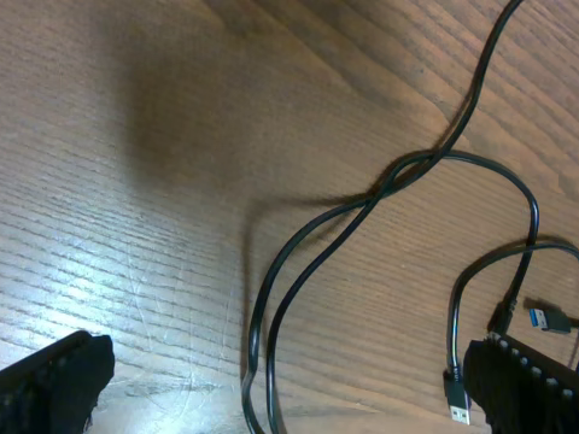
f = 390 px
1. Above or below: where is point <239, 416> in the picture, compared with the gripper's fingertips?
below
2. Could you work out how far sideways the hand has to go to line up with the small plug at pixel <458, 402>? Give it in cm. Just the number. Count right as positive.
11.6
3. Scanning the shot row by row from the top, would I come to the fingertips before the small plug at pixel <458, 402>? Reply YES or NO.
YES
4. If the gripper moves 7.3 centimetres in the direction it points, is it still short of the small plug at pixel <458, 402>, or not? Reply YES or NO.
YES
